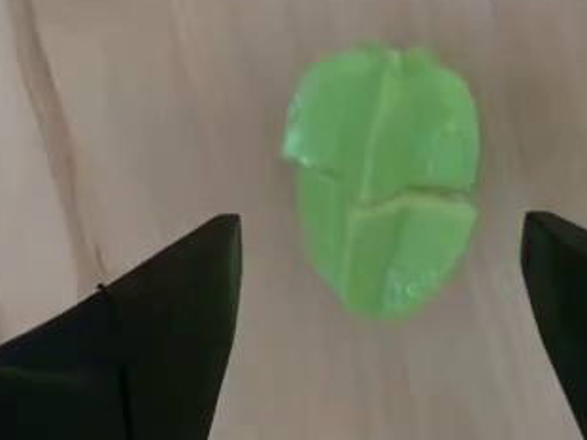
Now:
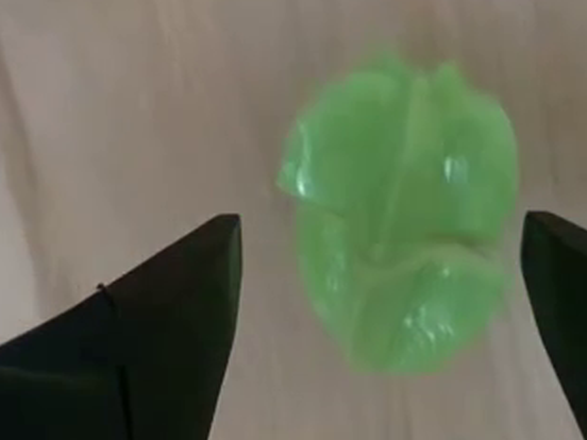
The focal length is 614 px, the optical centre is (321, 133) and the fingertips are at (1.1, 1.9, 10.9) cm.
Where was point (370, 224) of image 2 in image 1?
[355, 178]
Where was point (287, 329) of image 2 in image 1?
[289, 283]
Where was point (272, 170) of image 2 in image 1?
[274, 147]
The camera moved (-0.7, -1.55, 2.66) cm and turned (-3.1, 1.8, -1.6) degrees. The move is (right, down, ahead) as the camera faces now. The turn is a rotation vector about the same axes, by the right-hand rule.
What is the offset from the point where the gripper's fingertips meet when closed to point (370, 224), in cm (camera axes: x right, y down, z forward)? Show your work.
Match in image 1: (355, 178)
Lens distortion: small
With the camera's turn undone = (355, 178) rotated by (3.1, -1.8, 1.6) degrees = (335, 145)
Disparity in y = 145 - 224 = -79 px
Pixels from centre = 145 - 133 = 12 px
Depth = (focal length * move down - pixels from centre * move ahead) / disparity = (614 * (-1.55) - 12 * 2.66) / (-79) = (-951.7 - 31.92) / (-79) = -983.62 / (-79) = 12.5 cm
Right of the camera = (x - centre x) * depth / focal length = (370 - 321) * 12.5 / 614 = 1.0 cm
Down from the camera = (y - centre y) * depth / focal length = (224 - 133) * 12.5 / 614 = 1.9 cm
Offset = (right, down, depth) - fingertips = (1.0, 1.9, 12.5) - (1.1, 1.9, 10.9) = (-0.1, 0.0, 1.6) cm
If I closed now, would that point be between the fingertips? maybe
